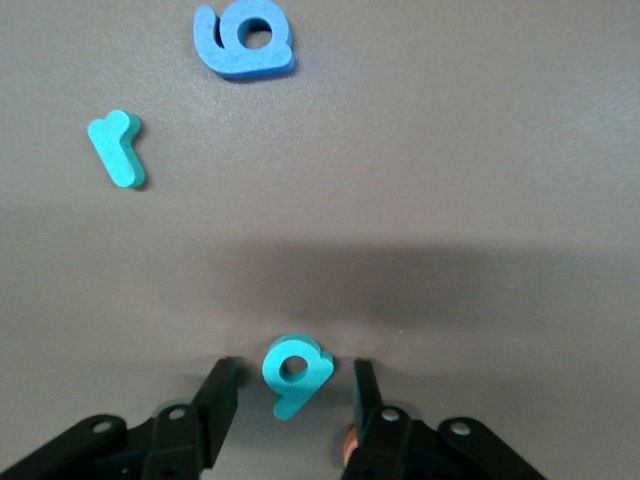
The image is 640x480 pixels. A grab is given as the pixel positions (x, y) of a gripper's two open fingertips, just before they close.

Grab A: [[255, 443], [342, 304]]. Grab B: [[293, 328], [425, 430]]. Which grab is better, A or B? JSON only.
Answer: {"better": "A", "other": "slips"}

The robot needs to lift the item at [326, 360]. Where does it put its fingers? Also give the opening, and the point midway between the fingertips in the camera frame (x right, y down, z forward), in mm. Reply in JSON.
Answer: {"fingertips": [[242, 335], [333, 405]], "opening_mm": 47, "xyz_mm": [-14, 52, 157]}

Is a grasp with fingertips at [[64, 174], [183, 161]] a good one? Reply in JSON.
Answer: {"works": true}

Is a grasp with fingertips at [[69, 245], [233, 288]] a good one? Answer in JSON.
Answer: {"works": false, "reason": "misses"}

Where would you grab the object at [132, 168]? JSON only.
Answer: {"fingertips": [[71, 152], [170, 150]]}

